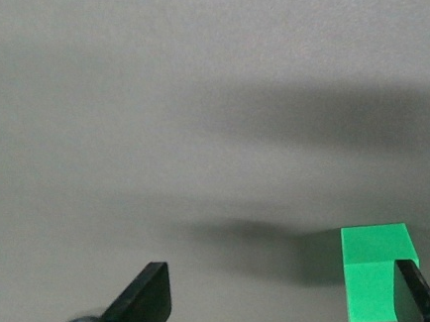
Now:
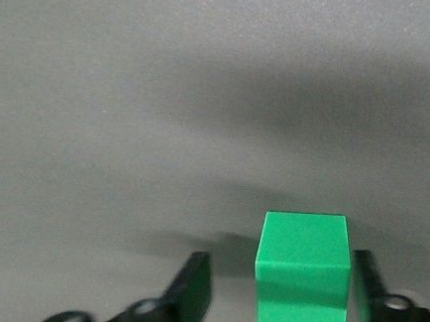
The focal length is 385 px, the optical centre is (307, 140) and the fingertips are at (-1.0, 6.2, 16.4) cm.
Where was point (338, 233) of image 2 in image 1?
[401, 237]
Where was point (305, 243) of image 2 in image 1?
[377, 247]
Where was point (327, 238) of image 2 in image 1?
[393, 242]
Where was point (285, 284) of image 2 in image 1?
[367, 280]
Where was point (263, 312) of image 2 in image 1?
[352, 305]
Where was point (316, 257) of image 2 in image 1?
[388, 256]
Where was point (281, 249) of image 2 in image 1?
[359, 254]
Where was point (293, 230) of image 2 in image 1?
[365, 238]
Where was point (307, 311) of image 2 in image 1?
[387, 301]
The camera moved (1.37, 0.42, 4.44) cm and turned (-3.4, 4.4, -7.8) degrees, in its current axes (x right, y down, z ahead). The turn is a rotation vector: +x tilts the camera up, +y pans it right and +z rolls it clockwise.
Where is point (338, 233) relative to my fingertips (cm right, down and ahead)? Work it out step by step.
Match in image 1: (401, 237)
Lens distortion: small, but the point shifts too little to triangulate reliably
Estimated depth ≈ 15.8 cm
Right of the camera = (x - centre x) × depth / focal length = (338 - 307) × 15.8 / 385 = 1.3 cm
Down from the camera = (y - centre y) × depth / focal length = (233 - 140) × 15.8 / 385 = 3.8 cm
Offset = (right, down, depth) - fingertips = (1.3, 3.8, 15.8) - (-1.0, 6.2, 16.4) = (2.3, -2.4, -0.6) cm
Between the fingers? no
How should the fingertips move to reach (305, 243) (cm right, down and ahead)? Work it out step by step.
Match in image 1: (377, 247)
Lens distortion: small
With the camera's turn undone = (377, 247) rotated by (3.4, -4.4, 7.8) degrees = (333, 228)
Parallax in x = 333 - 305 = 28 px
Pixels from centre = 333 - 307 = 26 px
Depth = (focal length × move right - pixels from centre × move ahead) / parallax = (385 × 1.37 - 26 × 4.44) / 28 = (527.45 - 115.44) / 28 = 412.01 / 28 = 14.7 cm
Right of the camera = (x - centre x) × depth / focal length = (305 - 307) × 14.7 / 385 = -0.1 cm
Down from the camera = (y - centre y) × depth / focal length = (243 - 140) × 14.7 / 385 = 3.9 cm
Offset = (right, down, depth) - fingertips = (-0.1, 3.9, 14.7) - (-1.0, 6.2, 16.4) = (0.9, -2.3, -1.7) cm
Between the fingers? no
